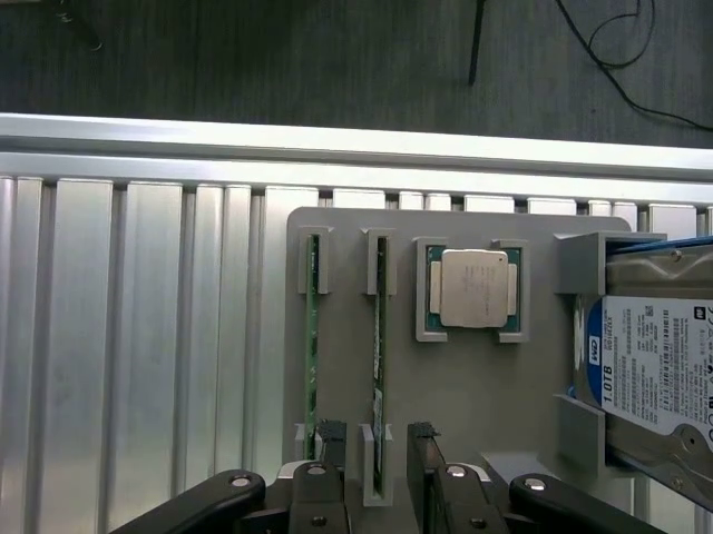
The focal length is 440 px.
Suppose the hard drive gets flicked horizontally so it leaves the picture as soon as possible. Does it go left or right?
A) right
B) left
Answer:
A)
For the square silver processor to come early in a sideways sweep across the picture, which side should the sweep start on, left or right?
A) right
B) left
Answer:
A)
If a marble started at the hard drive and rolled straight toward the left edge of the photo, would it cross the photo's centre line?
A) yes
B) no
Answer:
A)
